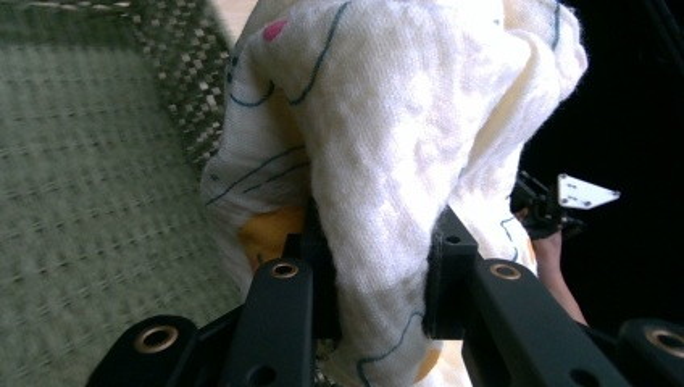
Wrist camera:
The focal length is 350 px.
the cloth seen at (387,162) z-depth:
0.071 meters.
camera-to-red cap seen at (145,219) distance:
Red cap not visible.
